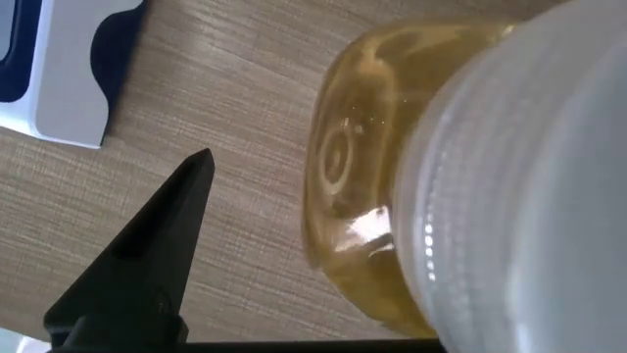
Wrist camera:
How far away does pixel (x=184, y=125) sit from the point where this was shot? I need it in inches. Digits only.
6.7
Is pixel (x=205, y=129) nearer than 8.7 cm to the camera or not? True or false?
false
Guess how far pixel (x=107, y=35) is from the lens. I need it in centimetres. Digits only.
15.7
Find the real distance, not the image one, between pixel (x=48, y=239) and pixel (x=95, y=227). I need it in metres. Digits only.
0.026
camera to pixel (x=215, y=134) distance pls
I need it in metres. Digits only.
0.171
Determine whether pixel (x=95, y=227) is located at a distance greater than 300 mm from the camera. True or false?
false
